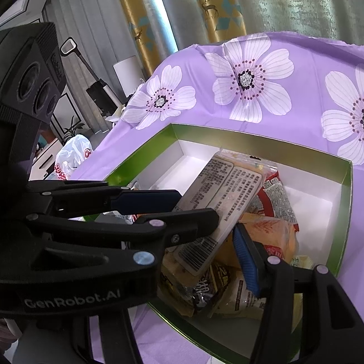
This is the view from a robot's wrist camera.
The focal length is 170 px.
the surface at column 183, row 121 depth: 0.43 m.
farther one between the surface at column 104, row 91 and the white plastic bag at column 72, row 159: The surface at column 104, row 91.
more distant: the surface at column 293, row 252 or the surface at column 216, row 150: The surface at column 216, row 150.
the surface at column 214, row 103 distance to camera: 0.43 m.
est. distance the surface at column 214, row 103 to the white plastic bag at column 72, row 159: 0.67 m.
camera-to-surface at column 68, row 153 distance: 0.68 m.
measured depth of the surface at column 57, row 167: 0.68 m.
